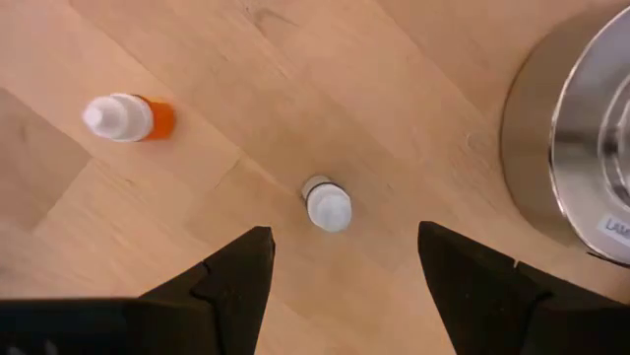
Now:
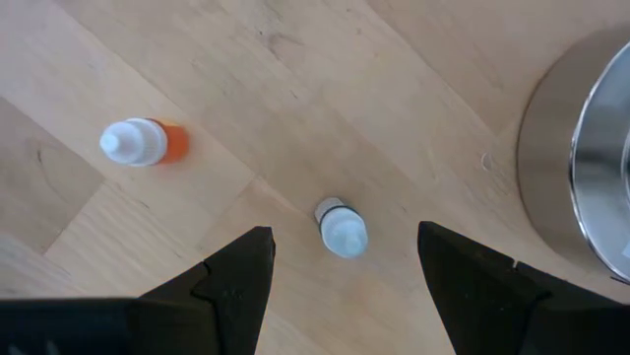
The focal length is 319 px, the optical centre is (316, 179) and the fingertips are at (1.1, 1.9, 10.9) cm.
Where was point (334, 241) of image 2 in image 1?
[320, 216]
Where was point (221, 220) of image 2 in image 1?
[209, 197]
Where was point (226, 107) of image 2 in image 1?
[213, 85]
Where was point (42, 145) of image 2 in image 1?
[26, 121]
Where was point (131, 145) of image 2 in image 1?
[116, 120]
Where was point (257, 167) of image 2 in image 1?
[244, 144]
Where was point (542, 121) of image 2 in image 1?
[525, 102]
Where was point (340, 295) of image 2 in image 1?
[325, 269]
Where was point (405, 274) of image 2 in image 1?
[390, 250]
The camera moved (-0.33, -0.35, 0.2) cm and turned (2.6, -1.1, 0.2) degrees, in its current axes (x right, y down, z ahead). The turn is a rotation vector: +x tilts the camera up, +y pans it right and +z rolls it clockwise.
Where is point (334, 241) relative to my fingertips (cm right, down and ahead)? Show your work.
Same point in image 1: (320, 216)
Lens distortion: small
Without the rotation = (320, 216) rotated by (-2.6, 1.1, -0.2) degrees = (326, 231)
Shift in y = 231 − 241 = -10 px
Pixels from centre = 231 − 179 = 52 px
Depth = (focal length × move down − pixels from centre × move ahead) / shift = (319 × (-0.35) − 52 × 0.2) / (-10) = (-111.65 − 10.4) / (-10) = -122.05 / (-10) = 12.2 cm
Right of the camera = (x − centre x) × depth / focal length = (334 − 316) × 12.2 / 319 = 0.7 cm
Down from the camera = (y − centre y) × depth / focal length = (241 − 179) × 12.2 / 319 = 2.4 cm
Offset = (right, down, depth) − fingertips = (0.7, 2.4, 12.2) − (1.1, 1.9, 10.9) = (-0.4, 0.5, 1.3) cm
Would closing now pinch that exact spot? maybe
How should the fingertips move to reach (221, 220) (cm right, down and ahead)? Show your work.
Same point in image 1: (209, 197)
Lens distortion: small
Without the rotation = (209, 197) rotated by (-2.6, 1.1, -0.2) degrees = (215, 212)
Shift in y = 212 − 220 = -8 px, too small to triangulate
Depth by eye ≈ 15.2 cm
Right of the camera = (x − centre x) × depth / focal length = (221 − 316) × 15.2 / 319 = -4.5 cm
Down from the camera = (y − centre y) × depth / focal length = (220 − 179) × 15.2 / 319 = 2.0 cm
Offset = (right, down, depth) − fingertips = (-4.5, 2.0, 15.2) − (1.1, 1.9, 10.9) = (-5.6, 0.1, 4.3) cm
Would closing now pinch that exact spot? no
